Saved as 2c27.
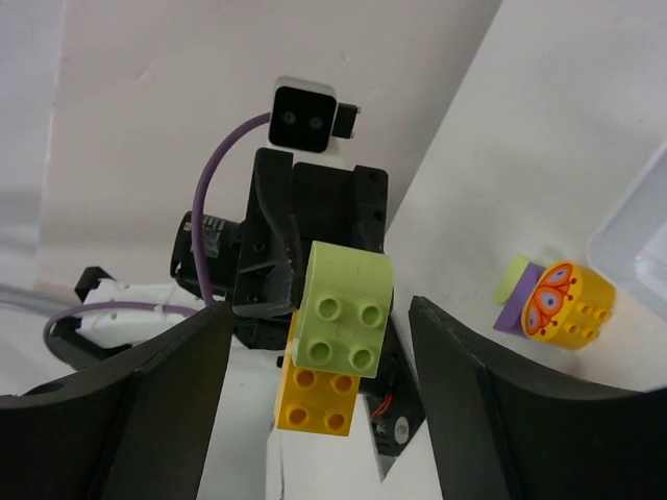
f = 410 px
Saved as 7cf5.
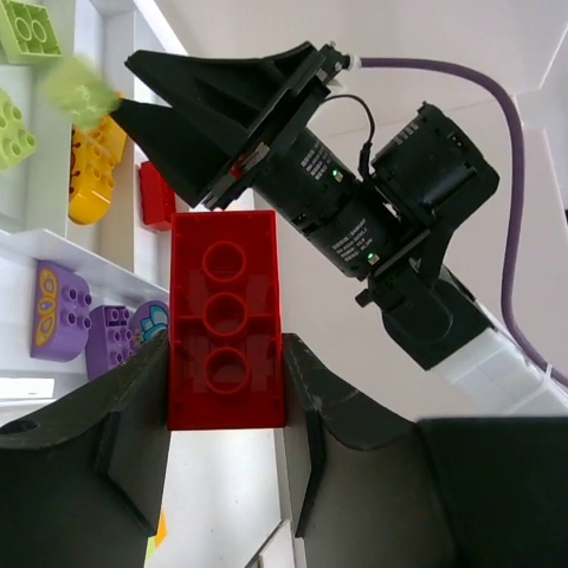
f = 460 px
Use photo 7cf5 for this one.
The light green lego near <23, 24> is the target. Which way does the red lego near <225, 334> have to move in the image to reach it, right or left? left
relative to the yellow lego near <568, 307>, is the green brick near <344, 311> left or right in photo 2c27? left
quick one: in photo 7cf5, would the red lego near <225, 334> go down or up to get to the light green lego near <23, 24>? up
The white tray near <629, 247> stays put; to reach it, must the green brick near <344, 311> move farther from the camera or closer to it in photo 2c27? farther
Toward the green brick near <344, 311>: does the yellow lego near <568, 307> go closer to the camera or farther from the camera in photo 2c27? closer
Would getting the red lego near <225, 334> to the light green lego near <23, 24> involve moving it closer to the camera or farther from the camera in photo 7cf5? farther
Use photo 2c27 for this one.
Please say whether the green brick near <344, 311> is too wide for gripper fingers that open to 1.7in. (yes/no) no
